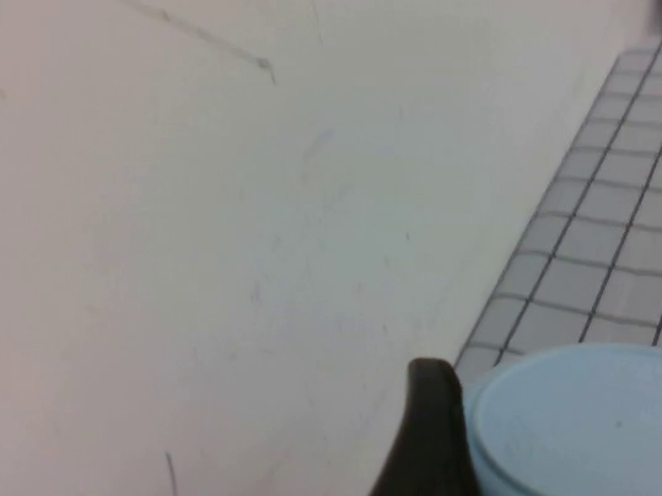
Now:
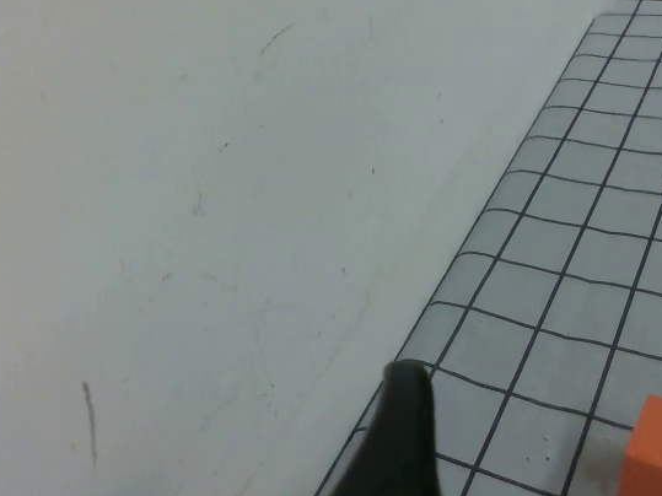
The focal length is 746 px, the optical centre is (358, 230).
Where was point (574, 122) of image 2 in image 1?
[600, 163]
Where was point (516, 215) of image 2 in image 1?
[546, 258]
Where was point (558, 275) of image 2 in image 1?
[587, 317]
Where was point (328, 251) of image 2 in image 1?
[371, 308]
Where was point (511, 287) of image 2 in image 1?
[543, 330]
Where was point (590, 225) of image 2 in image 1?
[616, 266]
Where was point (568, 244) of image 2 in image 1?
[596, 286]
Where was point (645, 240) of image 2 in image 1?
out of view
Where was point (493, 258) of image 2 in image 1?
[525, 301]
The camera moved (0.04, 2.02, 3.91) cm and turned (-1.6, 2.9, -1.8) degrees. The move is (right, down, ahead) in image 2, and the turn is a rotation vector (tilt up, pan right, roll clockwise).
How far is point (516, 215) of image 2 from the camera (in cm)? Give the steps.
Match in image 1: (546, 258)
Lens distortion: small
With the camera's turn undone = (546, 258) rotated by (1.6, -2.9, 1.8) degrees = (506, 242)
Disparity in y = 242 − 215 = 27 px
Pixels from centre = 242 − 230 = 12 px
Depth = (focal length × move down − pixels from centre × move ahead) ÷ disparity = (746 × 2.02 − 12 × 3.91) ÷ 27 = (1506.92 − 46.92) ÷ 27 = 1460 ÷ 27 = 54.1 cm
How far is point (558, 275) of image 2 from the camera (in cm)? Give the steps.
Match in image 1: (587, 317)
Lens distortion: small
With the camera's turn undone = (587, 317) rotated by (1.6, -2.9, 1.8) degrees = (543, 301)
Disparity in y = 301 − 275 = 26 px
Pixels from centre = 301 − 230 = 71 px
Depth = (focal length × move down − pixels from centre × move ahead) ÷ disparity = (746 × 2.02 − 71 × 3.91) ÷ 26 = (1506.92 − 277.61) ÷ 26 = 1229.31 ÷ 26 = 47.3 cm
